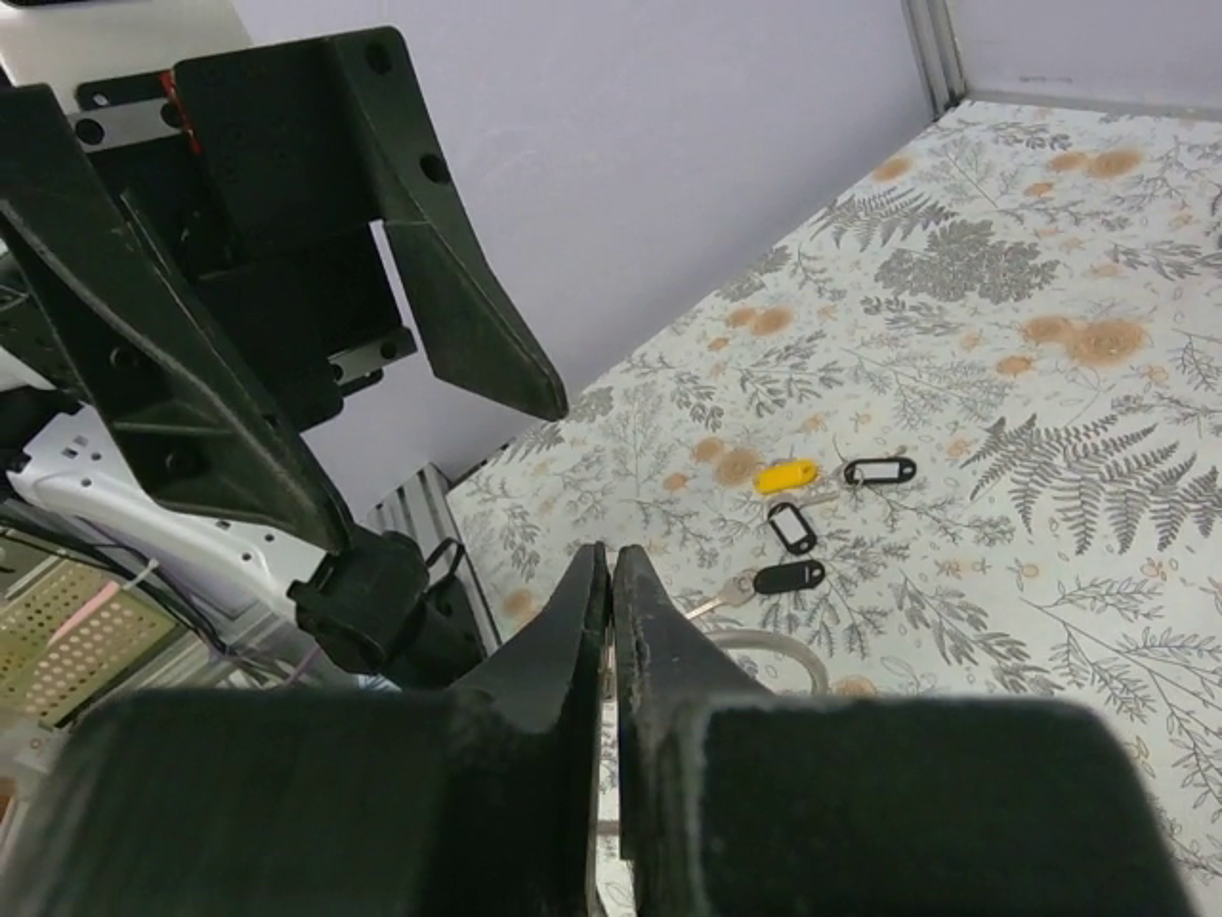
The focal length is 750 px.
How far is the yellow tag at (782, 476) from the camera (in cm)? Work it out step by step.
Actual size: about 4.6 cm
Edges: (754, 484), (815, 468)
Size in pixels = sqrt((815 - 754)^2 + (484 - 468)^2) = 63 px
Depth = focal length * actual size / size in pixels = 750 * 4.6 / 63 = 54.8 cm
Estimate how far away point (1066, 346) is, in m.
0.51
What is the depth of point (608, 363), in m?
0.86
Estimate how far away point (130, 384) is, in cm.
18.3
